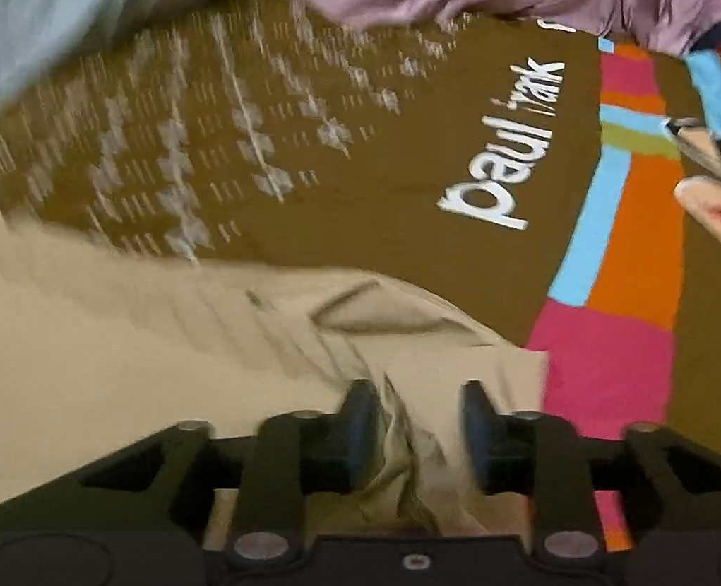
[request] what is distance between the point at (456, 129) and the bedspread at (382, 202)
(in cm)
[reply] 15.1 cm
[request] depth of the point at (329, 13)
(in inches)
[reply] 30.6 in
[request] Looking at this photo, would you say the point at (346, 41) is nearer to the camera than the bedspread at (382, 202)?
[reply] no
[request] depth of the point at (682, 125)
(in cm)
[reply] 53.0 cm
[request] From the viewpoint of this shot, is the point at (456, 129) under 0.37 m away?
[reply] no
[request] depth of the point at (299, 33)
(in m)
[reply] 0.720 m
